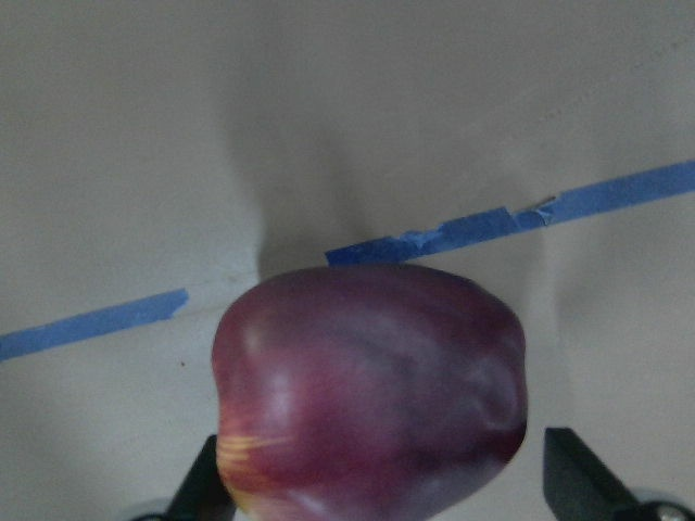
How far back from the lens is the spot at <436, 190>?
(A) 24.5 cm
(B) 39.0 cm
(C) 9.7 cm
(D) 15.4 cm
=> (D) 15.4 cm
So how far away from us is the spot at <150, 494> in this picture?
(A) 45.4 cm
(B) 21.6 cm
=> (B) 21.6 cm
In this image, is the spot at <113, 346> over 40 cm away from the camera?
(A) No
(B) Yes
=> (A) No
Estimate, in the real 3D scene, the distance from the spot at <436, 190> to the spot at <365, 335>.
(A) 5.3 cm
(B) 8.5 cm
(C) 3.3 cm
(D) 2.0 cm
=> (A) 5.3 cm
